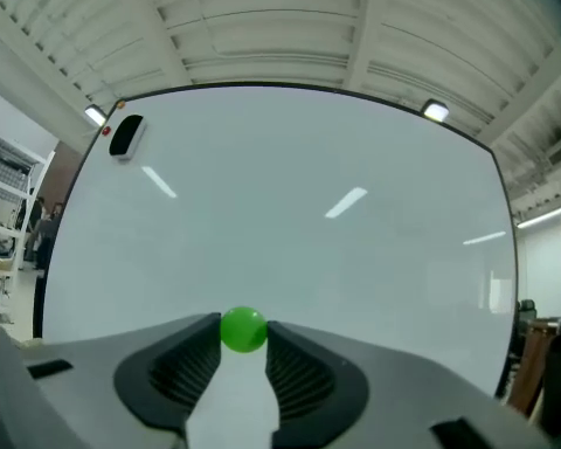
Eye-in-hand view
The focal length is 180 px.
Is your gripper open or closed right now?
My gripper looks closed on a round green object.
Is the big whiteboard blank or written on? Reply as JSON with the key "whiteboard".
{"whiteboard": "blank"}
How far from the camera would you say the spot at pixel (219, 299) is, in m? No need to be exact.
~0.24 meters.
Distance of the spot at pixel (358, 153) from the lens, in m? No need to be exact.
~0.33 meters.
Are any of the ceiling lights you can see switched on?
Yes, they're lit.
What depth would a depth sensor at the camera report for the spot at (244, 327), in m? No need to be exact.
~0.10 meters.
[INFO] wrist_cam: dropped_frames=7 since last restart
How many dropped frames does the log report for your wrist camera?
The log reports 7 dropped frames since the last restart.
